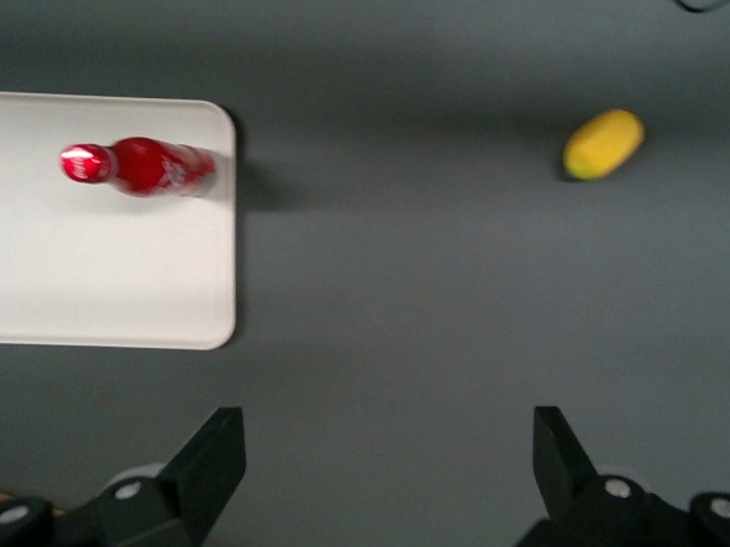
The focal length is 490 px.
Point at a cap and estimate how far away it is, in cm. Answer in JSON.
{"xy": [86, 162], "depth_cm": 34.5}
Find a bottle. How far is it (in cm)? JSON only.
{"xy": [143, 166], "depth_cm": 39.8}
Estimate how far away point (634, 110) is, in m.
0.54
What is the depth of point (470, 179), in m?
0.54
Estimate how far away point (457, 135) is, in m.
0.53
